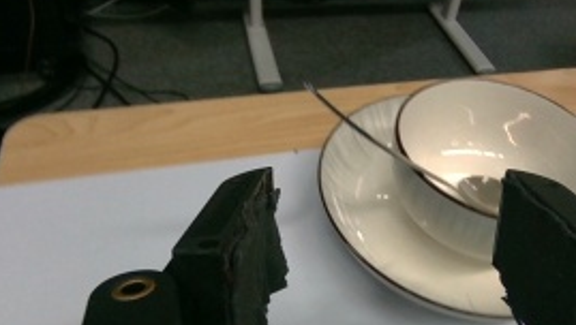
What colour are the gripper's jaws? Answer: Black
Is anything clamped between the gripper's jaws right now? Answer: No, nothing appears to be held
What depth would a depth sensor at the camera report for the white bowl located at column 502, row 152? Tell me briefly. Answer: Depth: 0.274 m.
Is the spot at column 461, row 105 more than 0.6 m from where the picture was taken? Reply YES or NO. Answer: NO
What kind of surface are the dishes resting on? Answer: They are on a light wood table with a smooth white covering over part of it.
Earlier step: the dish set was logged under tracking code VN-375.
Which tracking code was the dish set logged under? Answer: VN-375
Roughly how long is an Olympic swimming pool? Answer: 50 metres
